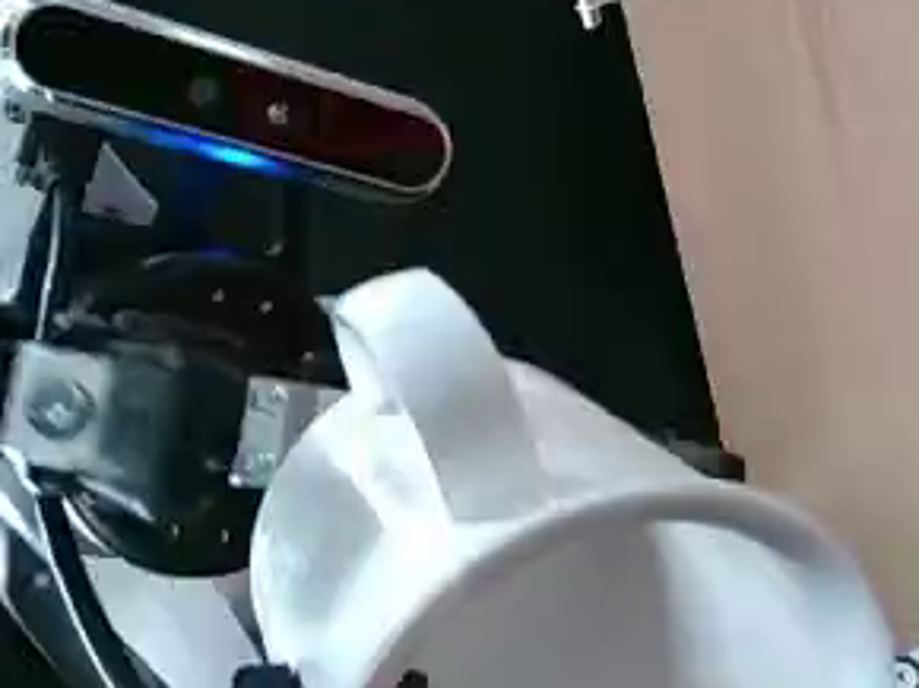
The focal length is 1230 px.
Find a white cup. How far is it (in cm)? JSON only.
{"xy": [651, 651], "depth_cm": 18.3}
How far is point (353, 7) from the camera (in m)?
1.521
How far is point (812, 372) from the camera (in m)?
1.230
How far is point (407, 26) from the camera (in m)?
1.542
